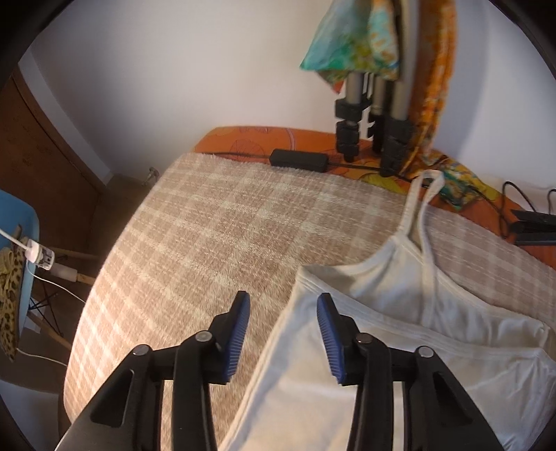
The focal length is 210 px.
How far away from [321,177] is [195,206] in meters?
0.149

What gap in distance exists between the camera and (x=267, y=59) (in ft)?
0.652

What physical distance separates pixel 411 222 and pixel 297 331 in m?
0.140

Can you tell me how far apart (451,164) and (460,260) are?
123 mm

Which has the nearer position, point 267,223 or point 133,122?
point 267,223

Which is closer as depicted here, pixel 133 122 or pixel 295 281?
pixel 295 281

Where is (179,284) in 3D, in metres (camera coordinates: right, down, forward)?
(-0.102, 0.047, 0.195)

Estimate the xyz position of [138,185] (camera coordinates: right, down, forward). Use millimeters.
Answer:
(-680, -253, 836)

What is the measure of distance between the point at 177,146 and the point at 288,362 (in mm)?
532

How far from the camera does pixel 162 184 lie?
0.922 ft

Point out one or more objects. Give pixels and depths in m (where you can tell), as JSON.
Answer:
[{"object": "blue chair", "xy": [27, 224]}, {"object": "orange patterned sheet", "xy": [264, 139], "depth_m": 0.279}, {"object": "black adapter", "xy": [299, 160], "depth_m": 0.232}, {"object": "plaid blanket", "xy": [209, 236], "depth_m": 0.214}, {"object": "tripod", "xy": [372, 121]}]

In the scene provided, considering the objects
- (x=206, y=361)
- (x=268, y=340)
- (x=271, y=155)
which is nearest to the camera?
(x=206, y=361)

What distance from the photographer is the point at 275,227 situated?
203 millimetres

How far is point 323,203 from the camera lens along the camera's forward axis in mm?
205

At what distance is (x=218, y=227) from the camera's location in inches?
8.57

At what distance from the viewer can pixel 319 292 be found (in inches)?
6.30

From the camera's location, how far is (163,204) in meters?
0.258

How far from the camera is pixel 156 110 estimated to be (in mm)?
370
